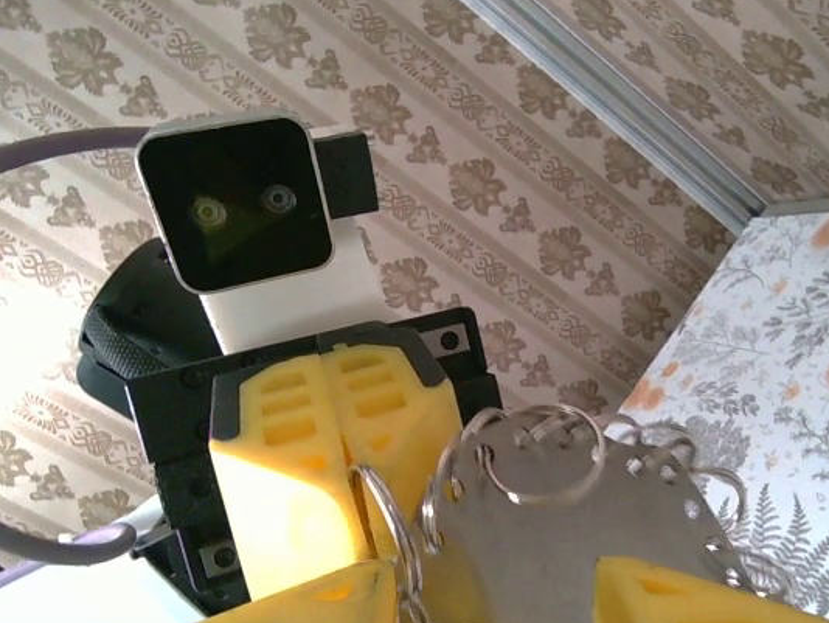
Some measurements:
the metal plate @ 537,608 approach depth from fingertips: 9 mm
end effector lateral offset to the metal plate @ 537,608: 8 mm right
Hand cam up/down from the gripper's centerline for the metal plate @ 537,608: down
